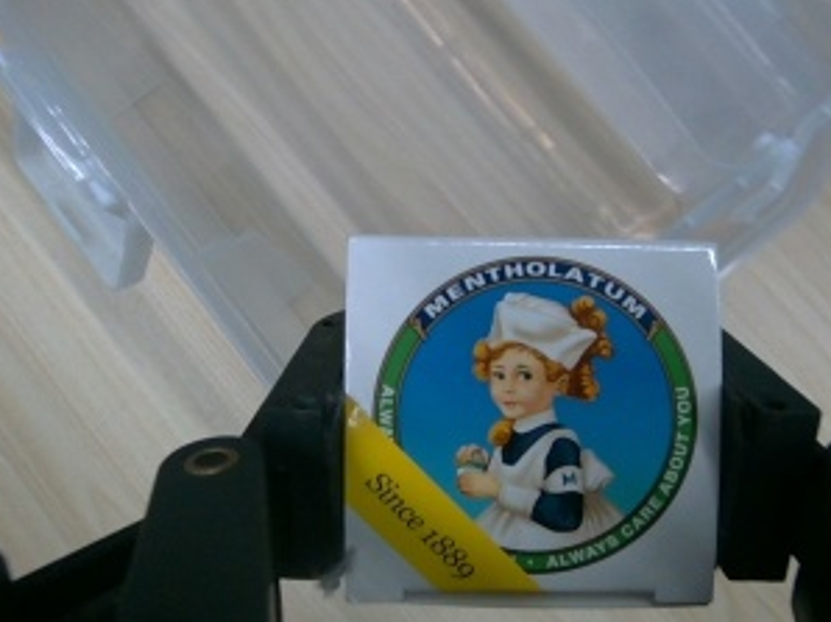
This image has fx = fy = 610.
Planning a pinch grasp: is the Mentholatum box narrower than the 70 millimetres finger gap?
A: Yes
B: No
A
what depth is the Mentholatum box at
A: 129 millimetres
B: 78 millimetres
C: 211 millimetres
B
